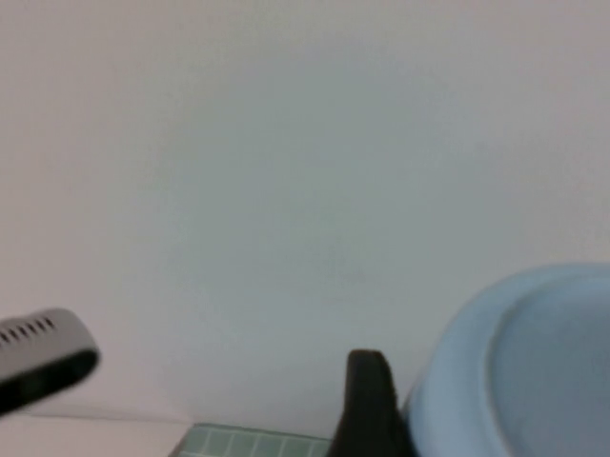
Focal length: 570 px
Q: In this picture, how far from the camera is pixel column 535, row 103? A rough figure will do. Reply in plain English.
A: The distance from the camera to pixel column 535, row 103 is 0.35 m.
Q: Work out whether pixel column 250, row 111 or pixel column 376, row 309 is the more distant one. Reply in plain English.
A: Comparing how far pixel column 250, row 111 and pixel column 376, row 309 are from the camera, the farther is pixel column 376, row 309.
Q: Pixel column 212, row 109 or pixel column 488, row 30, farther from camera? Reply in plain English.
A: Ranking pixel column 212, row 109 and pixel column 488, row 30 by depth, the farther comes out as pixel column 212, row 109.
